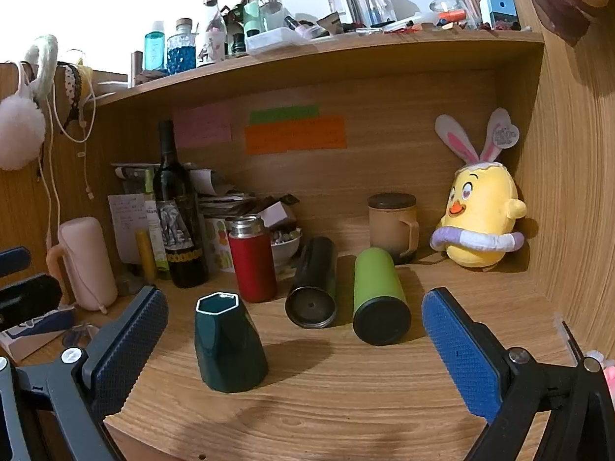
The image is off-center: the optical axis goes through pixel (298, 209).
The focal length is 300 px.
Give the position of the red flask in the camera frame (x right, y down, z forward), in millimetres.
Answer:
(-63, 45, 426)
Roughly where is the mug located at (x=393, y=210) relative to the camera, in millimetres? Use x right, y down, z forward for the axes and give x, y, z.
Answer:
(167, 8, 491)
If the camera's axes are x right, y down, z forward, what are the coordinates of the green tumbler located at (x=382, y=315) relative to the camera, in millimetres?
Answer:
(97, 118, 305)
